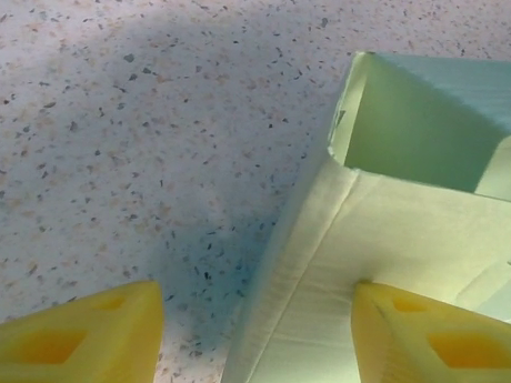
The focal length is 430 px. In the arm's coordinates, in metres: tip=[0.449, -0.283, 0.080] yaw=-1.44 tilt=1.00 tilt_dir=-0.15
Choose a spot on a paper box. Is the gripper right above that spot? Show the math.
Paper box: pixel (384, 235)
Going straight down, the gripper lands at: (256, 304)
Error right in the image ≈ 0.015 m
Error up in the image ≈ 0.010 m
Image right, in the arm's axes = (cos(yaw), sin(yaw)) = (cos(-1.44), sin(-1.44)) = (0.130, -0.991)
Image up, in the arm's axes = (-sin(yaw), cos(yaw)) = (0.991, 0.130)
Move = error right × image right + error up × image up = 0.015 × (0.130, -0.991) + 0.010 × (0.991, 0.130) = (0.012, -0.014) m
Target = tip + move = (0.449, -0.283) + (0.012, -0.014) = (0.461, -0.297) m
Distance to move = √(0.012² + (-0.014)²) = 0.018 m
Lined up (within 0.02 m)? 0.018 < 0.02, so yes
